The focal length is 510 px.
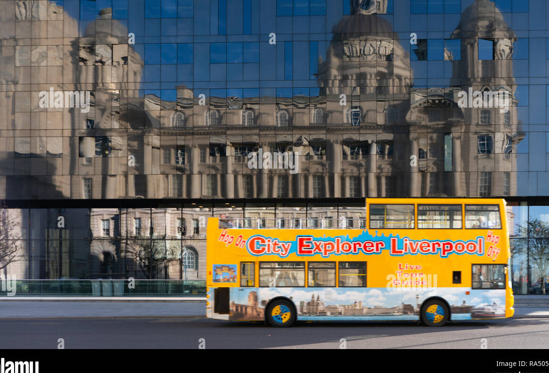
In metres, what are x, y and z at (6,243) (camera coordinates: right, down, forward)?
(-14.43, 3.05, 27.53)

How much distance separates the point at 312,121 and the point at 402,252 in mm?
15480

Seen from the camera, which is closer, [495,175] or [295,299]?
[295,299]

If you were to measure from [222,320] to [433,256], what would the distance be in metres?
7.70

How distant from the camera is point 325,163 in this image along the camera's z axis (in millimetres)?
30938

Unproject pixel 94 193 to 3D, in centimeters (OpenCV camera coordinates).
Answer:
(-1115, 45, 3166)

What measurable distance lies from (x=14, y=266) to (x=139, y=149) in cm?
1122

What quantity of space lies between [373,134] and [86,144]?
1781 centimetres

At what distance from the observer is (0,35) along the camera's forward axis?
106 ft

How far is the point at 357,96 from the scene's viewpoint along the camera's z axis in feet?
101

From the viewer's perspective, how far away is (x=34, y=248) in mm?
32890

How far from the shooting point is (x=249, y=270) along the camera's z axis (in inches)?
673

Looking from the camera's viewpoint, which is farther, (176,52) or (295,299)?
(176,52)

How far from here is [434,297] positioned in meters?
16.9

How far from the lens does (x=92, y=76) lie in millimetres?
31816

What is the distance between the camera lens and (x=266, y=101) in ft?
102

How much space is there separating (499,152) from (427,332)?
1809cm

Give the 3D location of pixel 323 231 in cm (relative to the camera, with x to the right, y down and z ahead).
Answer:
(162, 152, 1709)

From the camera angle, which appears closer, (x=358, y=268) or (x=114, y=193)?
(x=358, y=268)

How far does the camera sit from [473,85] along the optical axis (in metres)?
30.3

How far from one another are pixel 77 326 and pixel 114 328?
1.74 meters
